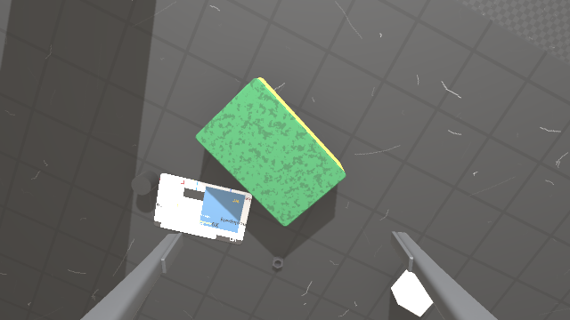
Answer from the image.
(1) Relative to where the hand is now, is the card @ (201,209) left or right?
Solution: With respect to the fingers, the card @ (201,209) is located on the left.
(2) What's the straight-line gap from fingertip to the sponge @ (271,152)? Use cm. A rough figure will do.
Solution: From the fingertips, the distance to the sponge @ (271,152) comes to 11 centimeters.
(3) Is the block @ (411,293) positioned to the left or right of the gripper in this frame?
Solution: Compared with the jaws, the block @ (411,293) is off to the right.
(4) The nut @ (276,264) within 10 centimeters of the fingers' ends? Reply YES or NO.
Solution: NO.
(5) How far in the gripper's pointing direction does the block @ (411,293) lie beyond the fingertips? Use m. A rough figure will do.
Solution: To be level with the block @ (411,293), the gripper must still advance 0.11 meters.
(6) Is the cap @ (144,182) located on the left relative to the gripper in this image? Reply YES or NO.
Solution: YES.
